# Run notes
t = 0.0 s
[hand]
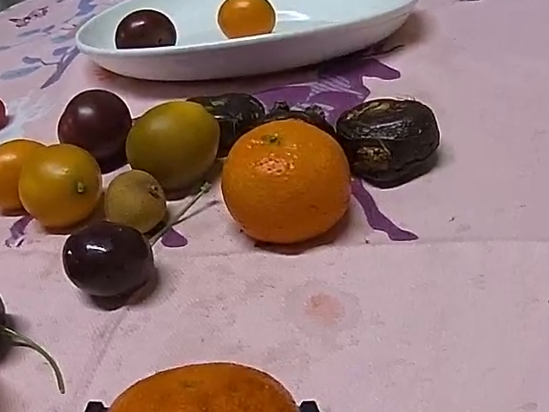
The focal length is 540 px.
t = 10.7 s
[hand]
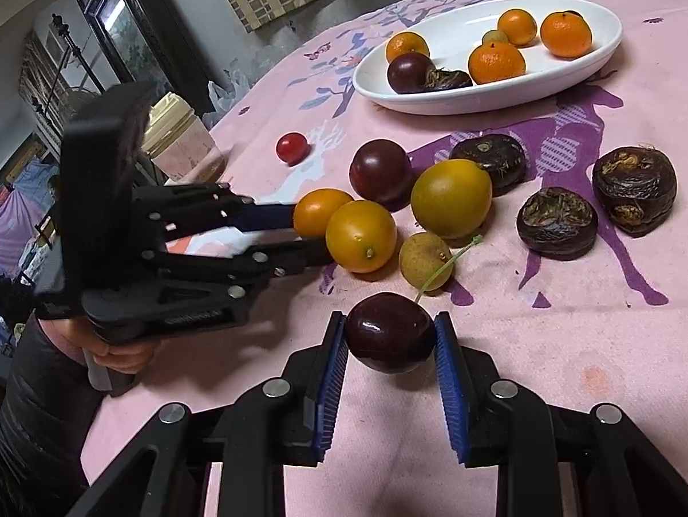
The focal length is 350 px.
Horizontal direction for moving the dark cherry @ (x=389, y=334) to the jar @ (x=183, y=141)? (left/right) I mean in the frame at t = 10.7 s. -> Left
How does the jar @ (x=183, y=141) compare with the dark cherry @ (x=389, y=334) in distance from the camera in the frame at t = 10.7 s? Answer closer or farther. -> Farther
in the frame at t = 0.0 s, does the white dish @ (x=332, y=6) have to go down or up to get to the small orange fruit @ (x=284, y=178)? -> Down
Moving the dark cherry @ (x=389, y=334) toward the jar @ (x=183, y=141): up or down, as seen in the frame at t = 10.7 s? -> Up
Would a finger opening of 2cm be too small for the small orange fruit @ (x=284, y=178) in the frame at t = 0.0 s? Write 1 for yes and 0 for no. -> 1
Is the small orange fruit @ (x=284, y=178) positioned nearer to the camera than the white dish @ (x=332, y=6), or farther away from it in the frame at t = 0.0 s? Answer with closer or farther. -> Closer
